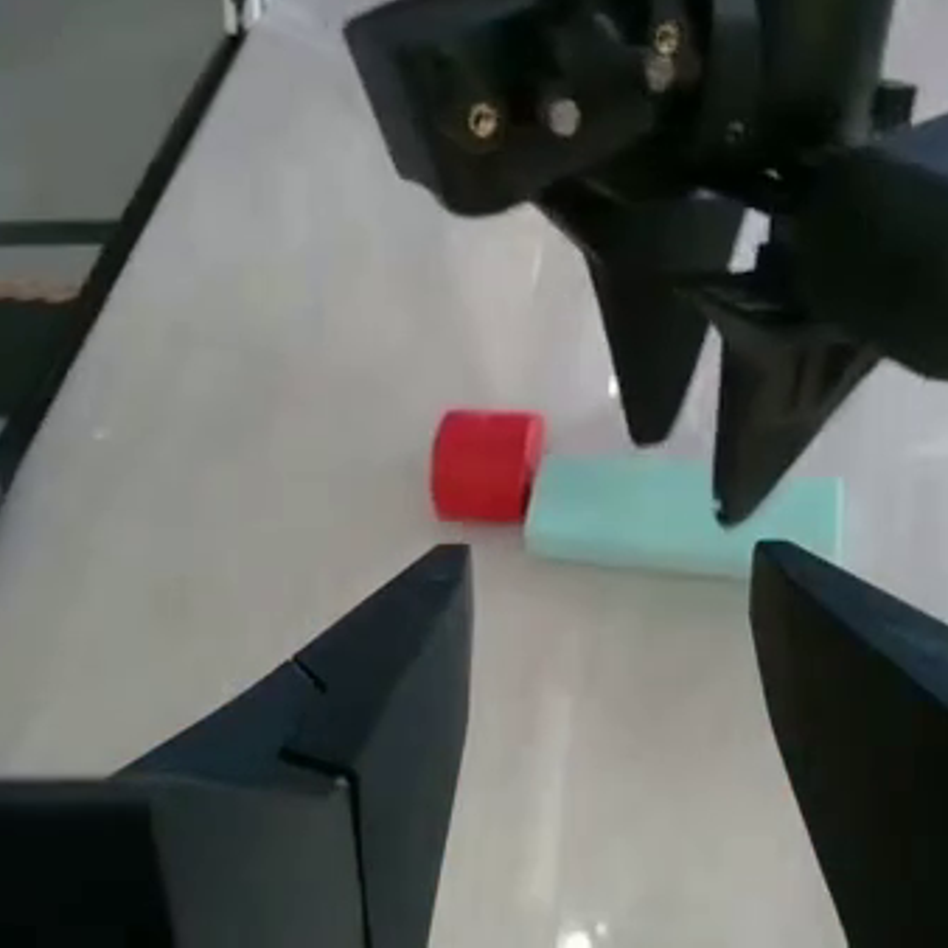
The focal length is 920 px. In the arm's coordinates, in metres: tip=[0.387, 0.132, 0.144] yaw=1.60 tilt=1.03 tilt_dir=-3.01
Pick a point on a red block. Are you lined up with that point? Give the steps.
Red block: at (486, 441)
Going straight down, the gripper lands at: (683, 870)
Gap right in the picture: about -0.049 m
Gap up in the picture: about 0.118 m
Picture right, in the arm's axes = (cos(yaw), sin(yaw)) = (cos(1.60), sin(1.60)) = (-0.029, 1.000)
Picture up, in the arm's axes = (-sin(yaw), cos(yaw)) = (-1.000, -0.029)
Move = gap right * picture right + gap up * picture up = -0.049 * (-0.029, 1.000) + 0.118 * (-1.000, -0.029) = (-0.117, -0.052) m
Goal = tip + move = (0.387, 0.132) + (-0.117, -0.052) = (0.270, 0.080) m
Distance to move = sqrt((-0.117)^2 + (-0.052)^2) = 0.128 m
Lined up (within 0.02 m)? 0.128 >= 0.02, so no
